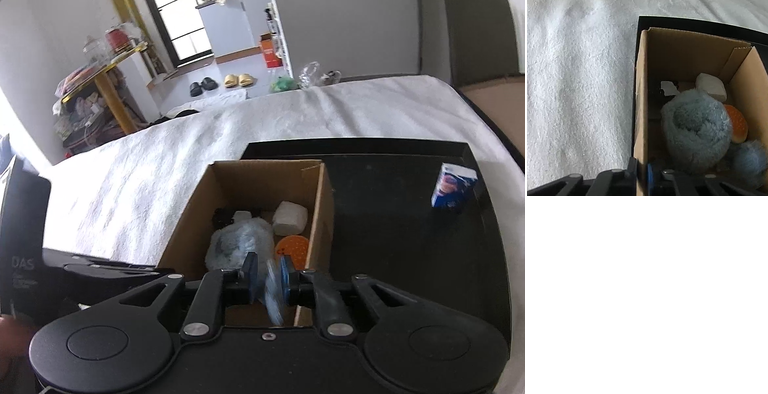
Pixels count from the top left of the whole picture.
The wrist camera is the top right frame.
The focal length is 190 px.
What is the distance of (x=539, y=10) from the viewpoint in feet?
1.313

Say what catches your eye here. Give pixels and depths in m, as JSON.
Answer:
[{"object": "rolled grey-blue plush", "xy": [694, 130], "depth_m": 0.188}, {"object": "orange bun-like toy", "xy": [737, 123], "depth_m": 0.219}, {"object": "cardboard box", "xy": [762, 89], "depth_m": 0.202}]

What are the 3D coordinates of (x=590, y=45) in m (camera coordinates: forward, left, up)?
(0.333, 0.103, 0.097)

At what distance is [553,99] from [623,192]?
0.725 ft

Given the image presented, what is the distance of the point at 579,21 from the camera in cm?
37.5

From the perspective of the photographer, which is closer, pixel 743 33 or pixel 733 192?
pixel 733 192

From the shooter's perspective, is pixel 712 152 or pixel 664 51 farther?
pixel 664 51

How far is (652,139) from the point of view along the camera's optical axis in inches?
8.90

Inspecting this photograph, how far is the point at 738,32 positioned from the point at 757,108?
0.704ft

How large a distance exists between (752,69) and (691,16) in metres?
0.240

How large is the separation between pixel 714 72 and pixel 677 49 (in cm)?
7.1

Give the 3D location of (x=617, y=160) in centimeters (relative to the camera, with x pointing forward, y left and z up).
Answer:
(22.3, 3.6, -7.5)

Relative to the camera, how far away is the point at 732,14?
431 millimetres

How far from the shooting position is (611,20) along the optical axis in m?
0.374

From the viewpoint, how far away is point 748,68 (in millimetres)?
227

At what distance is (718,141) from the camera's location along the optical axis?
0.571 feet

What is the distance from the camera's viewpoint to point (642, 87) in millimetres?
168

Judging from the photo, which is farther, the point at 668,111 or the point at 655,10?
the point at 655,10
